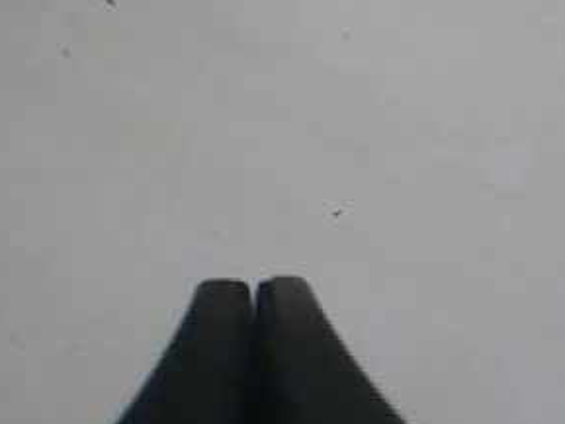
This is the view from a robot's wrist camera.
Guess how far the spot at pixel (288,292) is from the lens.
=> It's roughly 114 mm from the lens.
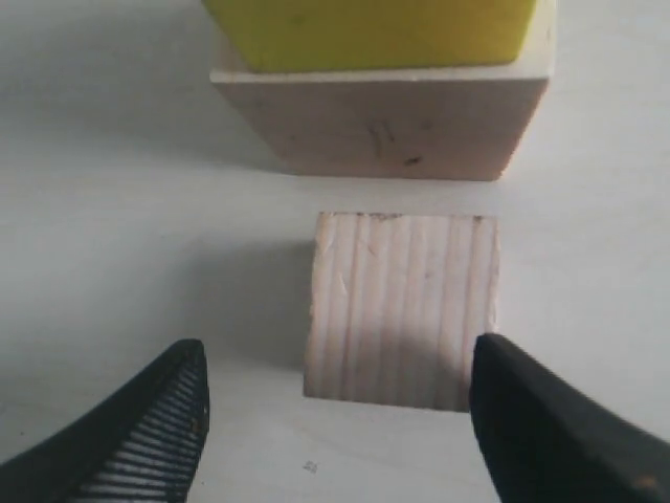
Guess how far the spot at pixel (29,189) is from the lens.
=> It's roughly 220 mm from the lens.
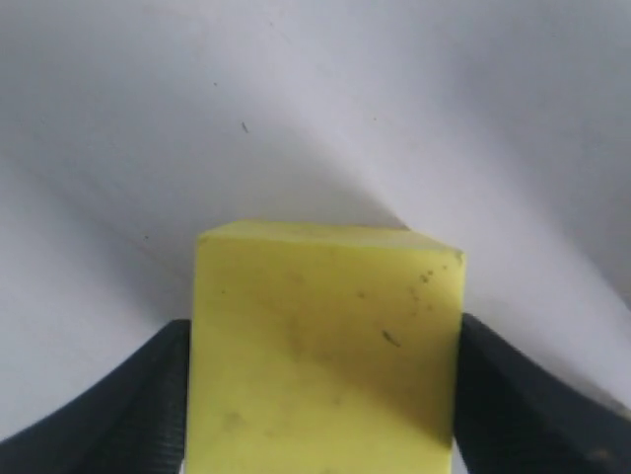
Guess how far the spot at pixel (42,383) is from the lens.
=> It's roughly 168 mm from the lens.
